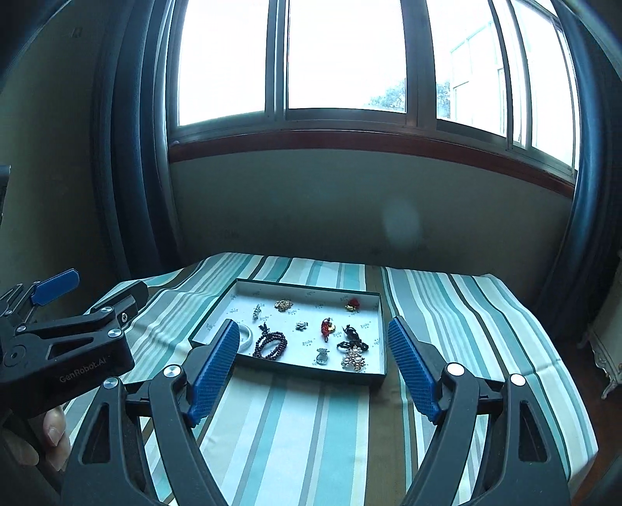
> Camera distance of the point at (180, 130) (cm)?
88.0 cm.
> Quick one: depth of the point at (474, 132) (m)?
Maybe 0.752 m.
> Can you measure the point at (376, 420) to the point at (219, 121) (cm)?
Roughly 113.5 cm.
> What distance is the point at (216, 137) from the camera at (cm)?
Somewhere near 80.4 cm.
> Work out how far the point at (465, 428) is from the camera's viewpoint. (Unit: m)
Looks like 0.046 m.
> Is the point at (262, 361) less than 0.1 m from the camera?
no
